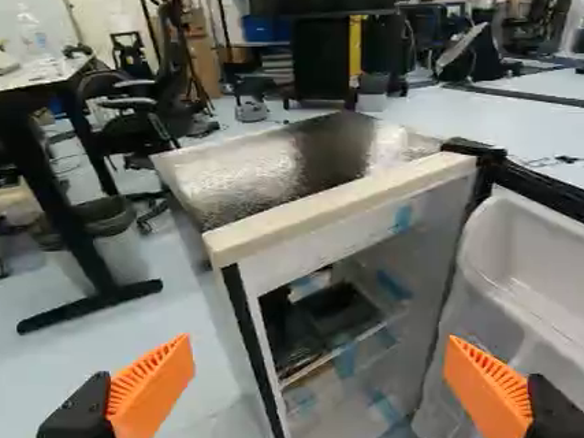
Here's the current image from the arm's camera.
(1) What is the depth value of the fridge at (x=342, y=219)? In m, please.
Solution: ~0.42 m
